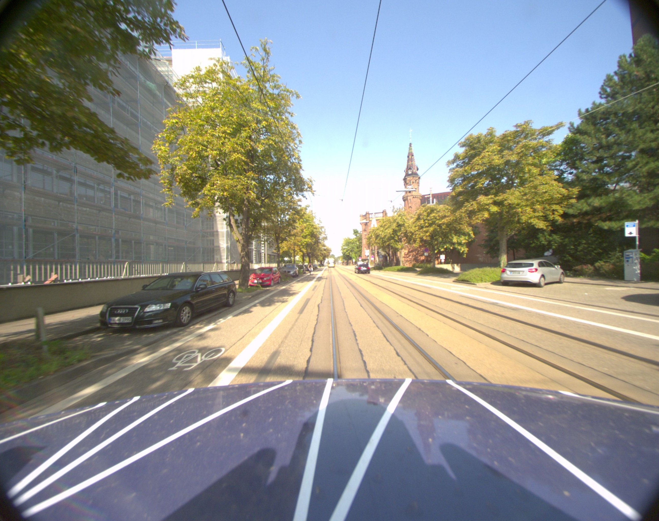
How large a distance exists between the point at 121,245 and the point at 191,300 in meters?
17.1

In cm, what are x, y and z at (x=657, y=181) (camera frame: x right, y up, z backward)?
(1831, 455, -1296)

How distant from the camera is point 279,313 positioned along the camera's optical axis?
8008 millimetres

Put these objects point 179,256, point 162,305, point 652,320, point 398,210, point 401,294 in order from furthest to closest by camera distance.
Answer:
point 398,210 > point 179,256 > point 401,294 > point 652,320 > point 162,305

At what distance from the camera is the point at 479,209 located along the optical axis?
14966 millimetres

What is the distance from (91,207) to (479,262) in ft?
175

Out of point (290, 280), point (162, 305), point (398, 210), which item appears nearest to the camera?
point (162, 305)

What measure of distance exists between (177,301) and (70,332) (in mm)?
2725

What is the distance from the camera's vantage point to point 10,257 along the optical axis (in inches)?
465

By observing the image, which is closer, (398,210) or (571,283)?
(571,283)

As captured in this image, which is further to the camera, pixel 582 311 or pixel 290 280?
pixel 290 280

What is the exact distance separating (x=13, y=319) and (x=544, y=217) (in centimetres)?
2933

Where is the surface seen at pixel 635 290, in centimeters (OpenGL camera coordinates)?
(1365, -122, -1038)

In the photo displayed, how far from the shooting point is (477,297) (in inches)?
396

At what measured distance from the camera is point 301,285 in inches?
711

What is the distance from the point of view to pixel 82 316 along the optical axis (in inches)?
301

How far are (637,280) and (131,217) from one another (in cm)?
3425

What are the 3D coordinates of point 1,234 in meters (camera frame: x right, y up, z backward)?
(-16.45, 1.42, -11.55)

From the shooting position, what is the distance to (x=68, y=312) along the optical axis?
783 cm

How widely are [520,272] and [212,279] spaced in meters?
14.7

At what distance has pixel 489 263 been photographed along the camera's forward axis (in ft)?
140

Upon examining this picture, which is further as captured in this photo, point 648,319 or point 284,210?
point 284,210

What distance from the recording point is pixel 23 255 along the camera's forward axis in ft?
40.3
